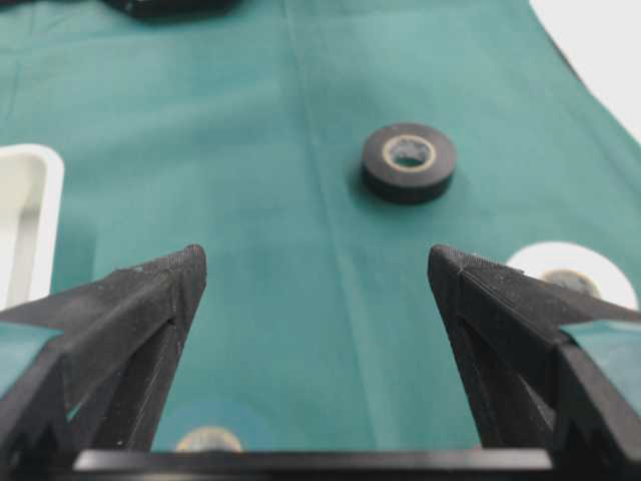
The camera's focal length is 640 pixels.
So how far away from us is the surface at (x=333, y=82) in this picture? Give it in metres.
0.550 metres

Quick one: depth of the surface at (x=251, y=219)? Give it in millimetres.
448 millimetres

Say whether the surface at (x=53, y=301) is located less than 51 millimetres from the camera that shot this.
No

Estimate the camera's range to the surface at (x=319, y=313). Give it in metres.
0.394 metres

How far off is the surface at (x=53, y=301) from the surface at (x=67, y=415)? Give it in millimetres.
28 millimetres

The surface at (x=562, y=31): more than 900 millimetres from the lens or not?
No

